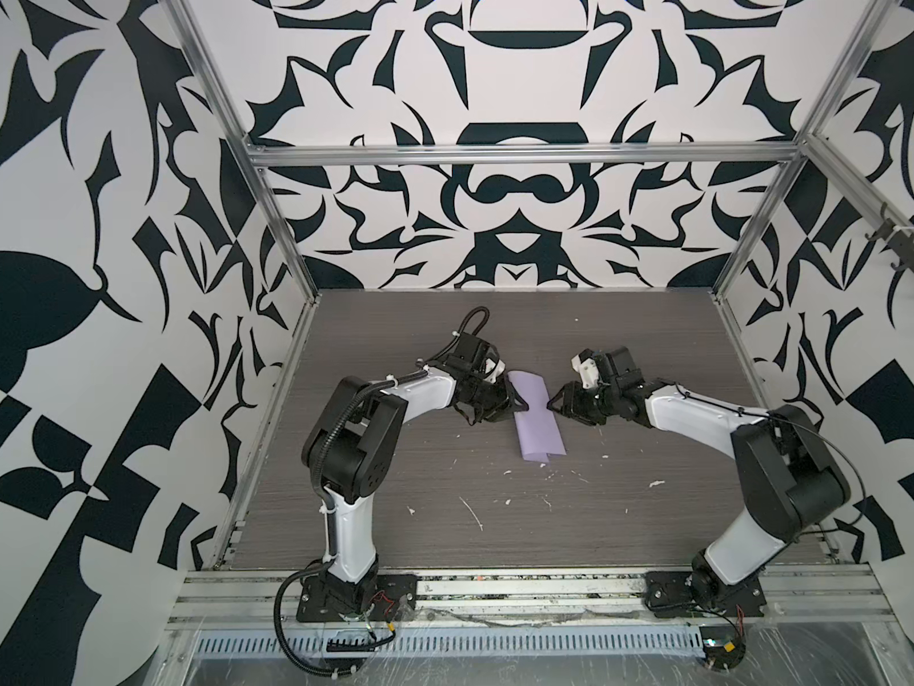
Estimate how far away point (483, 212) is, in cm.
109.6
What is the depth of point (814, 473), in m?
0.492
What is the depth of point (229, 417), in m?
0.915
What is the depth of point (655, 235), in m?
1.157
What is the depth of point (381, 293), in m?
1.272
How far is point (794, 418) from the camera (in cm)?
50.4
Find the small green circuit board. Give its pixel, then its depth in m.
(724, 646), 0.717 m
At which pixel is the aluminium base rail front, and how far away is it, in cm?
(208, 598), 76.5 cm
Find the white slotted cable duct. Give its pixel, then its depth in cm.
(237, 645), 71.2 cm
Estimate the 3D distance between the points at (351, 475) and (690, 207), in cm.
100.7
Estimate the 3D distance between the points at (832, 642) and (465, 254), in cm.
108.3
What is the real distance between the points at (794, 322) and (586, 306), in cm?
50.9
